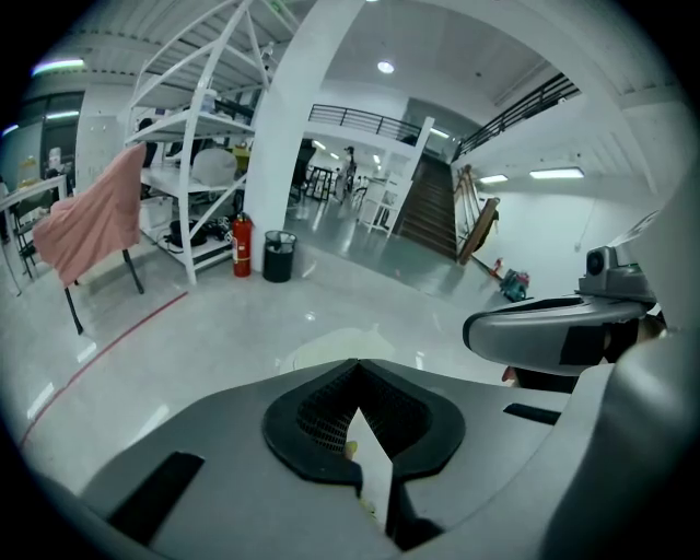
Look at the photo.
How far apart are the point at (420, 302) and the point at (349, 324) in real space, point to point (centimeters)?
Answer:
56.1 centimeters
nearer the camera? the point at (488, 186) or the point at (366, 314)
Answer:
the point at (366, 314)
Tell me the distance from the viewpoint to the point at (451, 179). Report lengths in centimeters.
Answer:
415.1 centimeters
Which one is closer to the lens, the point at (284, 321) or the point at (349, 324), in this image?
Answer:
the point at (284, 321)
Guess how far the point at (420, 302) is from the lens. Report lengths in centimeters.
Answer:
118.9 centimeters
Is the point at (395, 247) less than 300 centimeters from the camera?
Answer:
yes
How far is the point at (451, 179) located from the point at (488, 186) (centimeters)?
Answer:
114.5 centimeters
